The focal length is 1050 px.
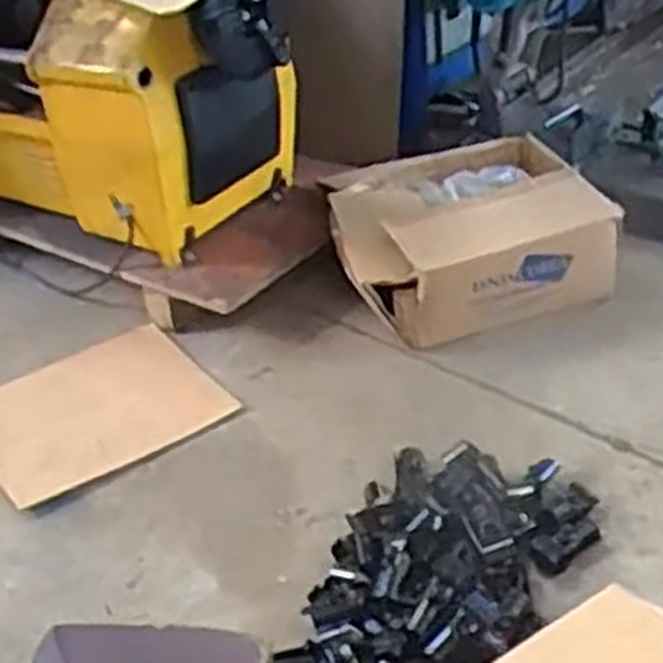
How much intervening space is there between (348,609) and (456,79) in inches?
47.75

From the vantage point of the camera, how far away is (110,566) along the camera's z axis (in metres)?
1.142

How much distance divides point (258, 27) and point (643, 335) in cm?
64.9

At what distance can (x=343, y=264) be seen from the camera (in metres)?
1.458

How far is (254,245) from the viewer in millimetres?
1518

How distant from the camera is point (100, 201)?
1.522 m

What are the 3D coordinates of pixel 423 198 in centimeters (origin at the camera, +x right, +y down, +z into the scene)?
(13.7, -19.8, 155.7)

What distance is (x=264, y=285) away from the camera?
151.0 centimetres

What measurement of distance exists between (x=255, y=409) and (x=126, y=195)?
36.5 cm

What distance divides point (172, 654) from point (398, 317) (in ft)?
1.891

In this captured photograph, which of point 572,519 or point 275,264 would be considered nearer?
point 572,519

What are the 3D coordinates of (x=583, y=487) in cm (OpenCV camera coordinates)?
(27.7, 17.2, 114.7)

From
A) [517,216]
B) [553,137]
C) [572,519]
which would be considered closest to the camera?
[572,519]

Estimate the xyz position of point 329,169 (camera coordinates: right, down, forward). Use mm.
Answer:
(-4, -274, 1764)

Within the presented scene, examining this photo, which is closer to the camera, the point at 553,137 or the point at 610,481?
the point at 610,481

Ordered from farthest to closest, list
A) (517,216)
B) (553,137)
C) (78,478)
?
(553,137) → (517,216) → (78,478)

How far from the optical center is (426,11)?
192.9 cm

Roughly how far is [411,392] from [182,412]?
0.296 metres

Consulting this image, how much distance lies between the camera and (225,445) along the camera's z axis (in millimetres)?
1317

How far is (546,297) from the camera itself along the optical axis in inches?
56.23

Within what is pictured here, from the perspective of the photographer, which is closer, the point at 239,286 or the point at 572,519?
the point at 572,519

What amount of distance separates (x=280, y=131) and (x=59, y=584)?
2.360ft

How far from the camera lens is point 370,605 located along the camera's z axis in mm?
1029
